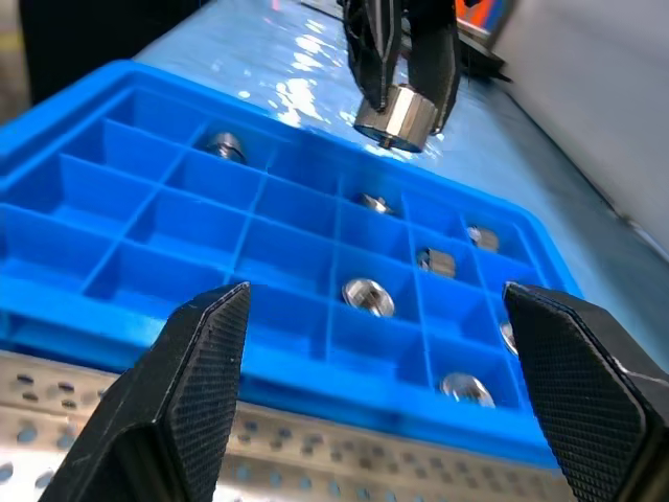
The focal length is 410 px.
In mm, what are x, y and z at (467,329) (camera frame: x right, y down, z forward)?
(94, 53, 273)

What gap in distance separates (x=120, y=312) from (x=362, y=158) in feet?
0.727

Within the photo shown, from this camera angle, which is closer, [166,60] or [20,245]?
[20,245]

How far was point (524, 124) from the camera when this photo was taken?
33.13 inches

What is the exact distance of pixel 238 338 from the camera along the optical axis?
0.095 m

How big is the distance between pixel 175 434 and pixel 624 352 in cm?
7.2

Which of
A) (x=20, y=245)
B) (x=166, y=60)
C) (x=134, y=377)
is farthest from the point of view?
(x=166, y=60)

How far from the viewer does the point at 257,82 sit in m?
0.497

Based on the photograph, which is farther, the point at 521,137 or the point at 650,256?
the point at 521,137

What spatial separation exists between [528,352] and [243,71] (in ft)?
1.649

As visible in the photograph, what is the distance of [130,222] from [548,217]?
1.682 feet

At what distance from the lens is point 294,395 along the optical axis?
154 millimetres

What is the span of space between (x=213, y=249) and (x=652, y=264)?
0.599 m

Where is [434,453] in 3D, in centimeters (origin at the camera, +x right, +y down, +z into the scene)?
(4.7, 8.9, 17.9)

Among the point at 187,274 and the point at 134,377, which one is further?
the point at 187,274

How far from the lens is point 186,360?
68 mm

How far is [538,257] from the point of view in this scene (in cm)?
33.1

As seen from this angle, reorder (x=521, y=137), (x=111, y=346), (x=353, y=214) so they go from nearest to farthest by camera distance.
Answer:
1. (x=111, y=346)
2. (x=353, y=214)
3. (x=521, y=137)

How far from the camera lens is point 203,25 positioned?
579 millimetres

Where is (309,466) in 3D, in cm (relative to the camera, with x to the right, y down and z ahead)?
(-0.8, 9.6, 17.9)

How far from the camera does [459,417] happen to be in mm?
169

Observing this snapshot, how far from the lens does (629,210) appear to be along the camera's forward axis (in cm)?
64.0

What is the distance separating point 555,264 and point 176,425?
0.327 meters
